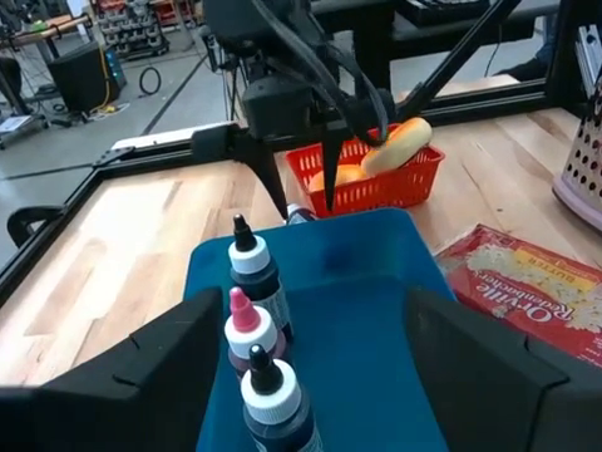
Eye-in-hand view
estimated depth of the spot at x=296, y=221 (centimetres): 42
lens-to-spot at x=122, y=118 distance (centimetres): 371
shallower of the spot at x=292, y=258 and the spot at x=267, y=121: spot at x=267, y=121
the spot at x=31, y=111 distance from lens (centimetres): 397
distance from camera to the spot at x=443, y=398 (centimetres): 9
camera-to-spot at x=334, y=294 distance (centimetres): 37
